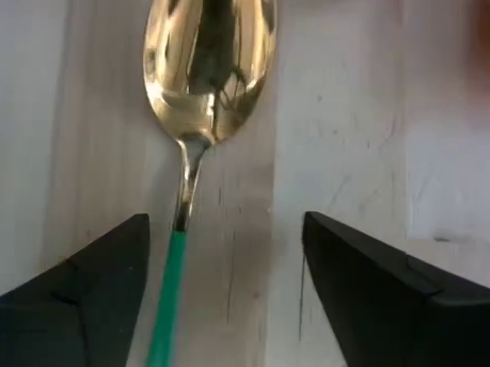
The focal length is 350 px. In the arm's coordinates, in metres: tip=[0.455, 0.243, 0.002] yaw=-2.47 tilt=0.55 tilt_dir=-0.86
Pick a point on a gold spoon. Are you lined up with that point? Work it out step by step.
Gold spoon: pixel (206, 58)
Spot straight below the gripper: (233, 231)
Error right in the image ≈ -0.008 m
Error up in the image ≈ 0.054 m
Image right, in the arm's axes = (cos(yaw), sin(yaw)) = (cos(-2.47), sin(-2.47)) = (-0.783, -0.622)
Image up, in the arm's axes = (-sin(yaw), cos(yaw)) = (0.622, -0.783)
Move = error right × image right + error up × image up = -0.008 × (-0.783, -0.622) + 0.054 × (0.622, -0.783) = (0.040, -0.037) m
Target = tip + move = (0.455, 0.243) + (0.040, -0.037) = (0.495, 0.206) m
Length of the move = √(0.040² + (-0.037)²) = 0.054 m
Lined up (within 0.02 m)? 0.054 ≥ 0.02, so no
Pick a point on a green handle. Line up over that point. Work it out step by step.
Green handle: pixel (166, 298)
Spot straight below the gripper: (233, 231)
Error right in the image ≈ -0.021 m
Error up in the image ≈ -0.020 m
Image right, in the arm's axes = (cos(yaw), sin(yaw)) = (cos(-2.47), sin(-2.47)) = (-0.783, -0.622)
Image up, in the arm's axes = (-sin(yaw), cos(yaw)) = (0.622, -0.783)
Move = error right × image right + error up × image up = -0.021 × (-0.783, -0.622) + (-0.020) × (0.622, -0.783) = (0.004, 0.029) m
Target = tip + move = (0.455, 0.243) + (0.004, 0.029) = (0.459, 0.272) m
Length of the move = √(0.004² + 0.029²) = 0.029 m
Lined up already (within 0.02 m)? 0.029 ≥ 0.02, so no
